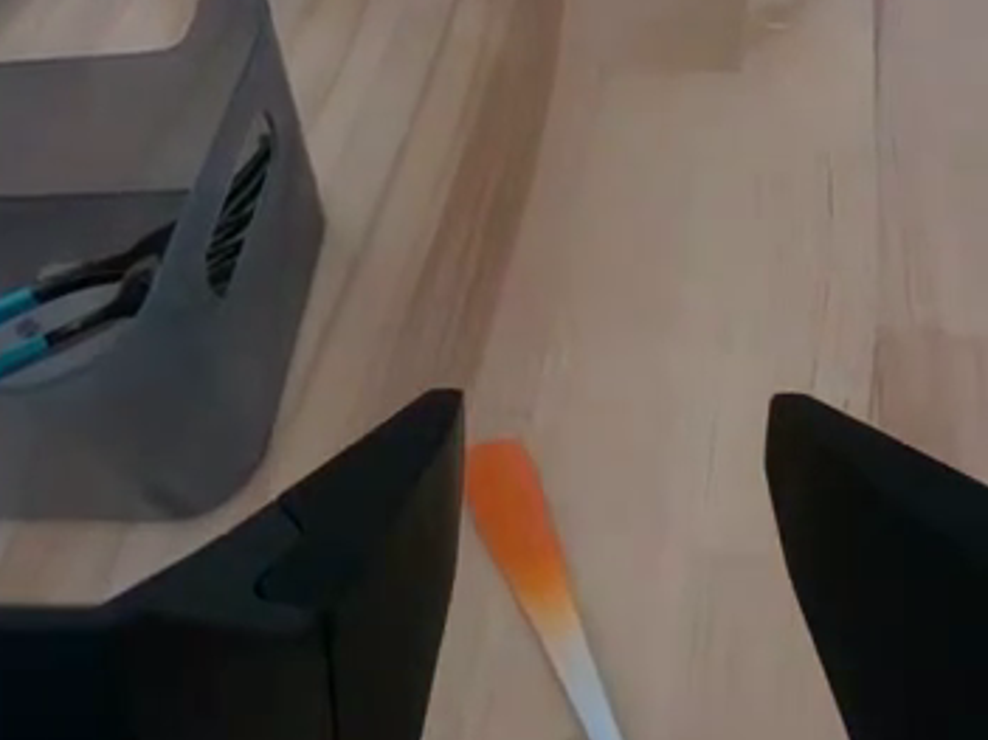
the grey bin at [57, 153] ahead of fingertips along the approach axis: 21.0 centimeters
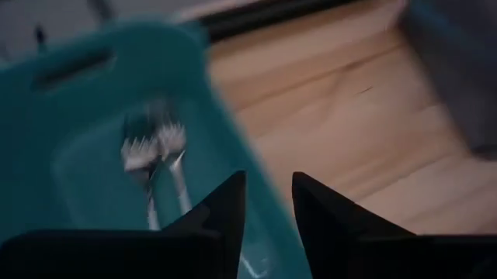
the teal bin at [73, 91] ahead of fingertips along the approach axis: 5.6 centimeters
